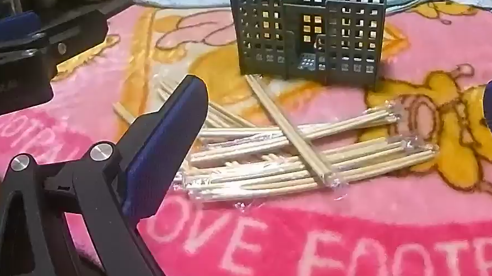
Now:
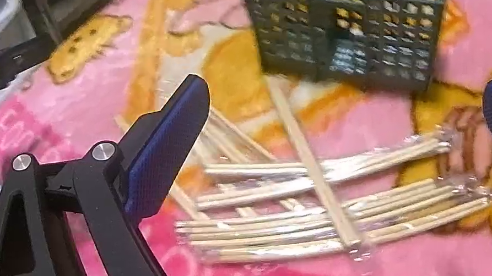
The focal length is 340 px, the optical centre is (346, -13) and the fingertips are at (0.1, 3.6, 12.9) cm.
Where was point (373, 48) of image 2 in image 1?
[332, 55]
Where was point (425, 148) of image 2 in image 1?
[377, 115]
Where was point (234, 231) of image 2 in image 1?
[223, 177]
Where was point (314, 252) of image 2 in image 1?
[293, 189]
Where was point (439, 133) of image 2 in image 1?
[387, 106]
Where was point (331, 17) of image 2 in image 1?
[299, 25]
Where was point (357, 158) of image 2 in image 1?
[323, 124]
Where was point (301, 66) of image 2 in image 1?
[273, 68]
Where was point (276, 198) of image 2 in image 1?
[257, 153]
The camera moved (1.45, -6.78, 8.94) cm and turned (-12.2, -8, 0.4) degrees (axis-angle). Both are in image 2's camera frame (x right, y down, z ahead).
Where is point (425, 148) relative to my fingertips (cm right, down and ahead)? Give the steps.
In image 1: (377, 115)
Lens distortion: too large to triangulate
Depth ≈ 23.8 cm
Right of the camera ≈ 6.1 cm
Down from the camera ≈ 12.6 cm
Offset = (right, down, depth) - fingertips = (6.1, 12.6, 23.8) - (0.1, 3.6, 12.9) = (6.0, 9.0, 10.9) cm
Would the fingertips close on that exact spot? no
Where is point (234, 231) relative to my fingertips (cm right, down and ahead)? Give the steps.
In image 1: (223, 177)
Lens distortion: too large to triangulate
Depth ≈ 17.9 cm
Right of the camera ≈ -7.7 cm
Down from the camera ≈ 16.9 cm
Offset = (right, down, depth) - fingertips = (-7.7, 16.9, 17.9) - (0.1, 3.6, 12.9) = (-7.8, 13.3, 5.0) cm
Would the fingertips close on that exact spot? no
